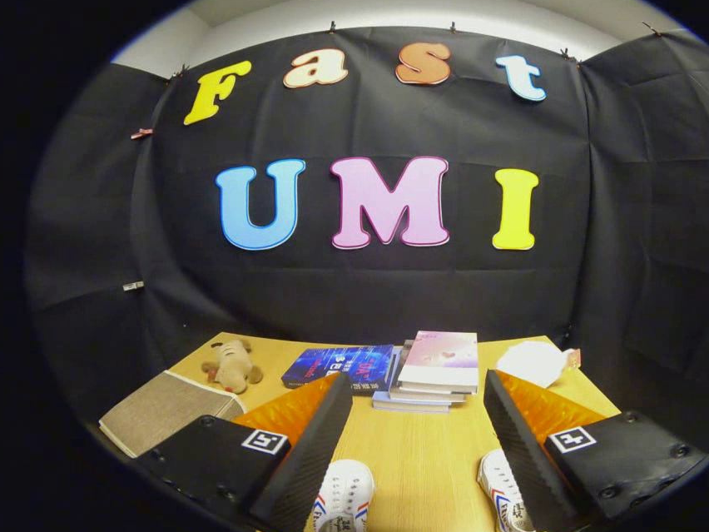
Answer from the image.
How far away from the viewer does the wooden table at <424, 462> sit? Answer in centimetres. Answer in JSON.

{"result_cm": 31.8}

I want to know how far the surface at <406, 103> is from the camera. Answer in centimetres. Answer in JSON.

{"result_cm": 75.5}

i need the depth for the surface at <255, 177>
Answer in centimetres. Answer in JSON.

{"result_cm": 84.2}

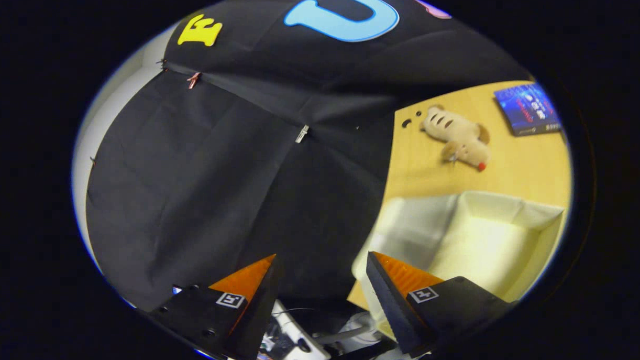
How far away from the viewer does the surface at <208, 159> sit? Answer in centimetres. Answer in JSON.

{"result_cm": 59.0}

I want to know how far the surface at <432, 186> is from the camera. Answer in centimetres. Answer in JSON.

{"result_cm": 37.8}

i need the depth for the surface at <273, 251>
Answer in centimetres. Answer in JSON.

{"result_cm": 64.1}

